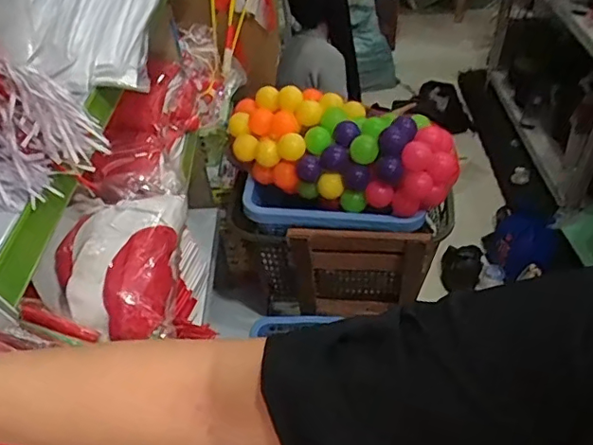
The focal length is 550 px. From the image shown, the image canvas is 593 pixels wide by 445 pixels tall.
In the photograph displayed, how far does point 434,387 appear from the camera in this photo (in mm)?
277

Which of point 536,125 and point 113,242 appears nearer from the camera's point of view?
point 113,242

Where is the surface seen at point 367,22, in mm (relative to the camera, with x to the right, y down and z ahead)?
(308, -873, 2412)

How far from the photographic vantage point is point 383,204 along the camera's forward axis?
1.181 m

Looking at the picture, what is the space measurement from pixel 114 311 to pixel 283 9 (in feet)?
6.197

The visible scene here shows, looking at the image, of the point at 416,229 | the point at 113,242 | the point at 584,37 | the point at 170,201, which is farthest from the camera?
the point at 584,37

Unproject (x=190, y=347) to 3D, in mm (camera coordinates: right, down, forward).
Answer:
(-63, 75, 330)

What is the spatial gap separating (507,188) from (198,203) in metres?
1.107

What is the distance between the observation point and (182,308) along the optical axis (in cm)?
126.8

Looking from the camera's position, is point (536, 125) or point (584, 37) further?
point (536, 125)

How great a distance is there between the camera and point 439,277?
69.25 inches

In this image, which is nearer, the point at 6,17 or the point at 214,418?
the point at 214,418

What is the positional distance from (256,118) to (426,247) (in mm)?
499

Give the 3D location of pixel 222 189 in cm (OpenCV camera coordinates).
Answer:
(-20.3, -8.9, 151.0)

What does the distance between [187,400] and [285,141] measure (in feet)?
3.026

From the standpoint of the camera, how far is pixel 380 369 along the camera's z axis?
0.283 meters

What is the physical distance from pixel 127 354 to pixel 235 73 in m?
1.336

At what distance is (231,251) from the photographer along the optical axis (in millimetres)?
1651

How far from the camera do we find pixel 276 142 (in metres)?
1.209

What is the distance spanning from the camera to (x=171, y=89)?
1.153 metres

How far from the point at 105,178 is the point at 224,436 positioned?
0.721 m

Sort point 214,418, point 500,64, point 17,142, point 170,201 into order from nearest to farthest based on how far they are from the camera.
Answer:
1. point 214,418
2. point 17,142
3. point 170,201
4. point 500,64

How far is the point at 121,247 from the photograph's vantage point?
0.821m
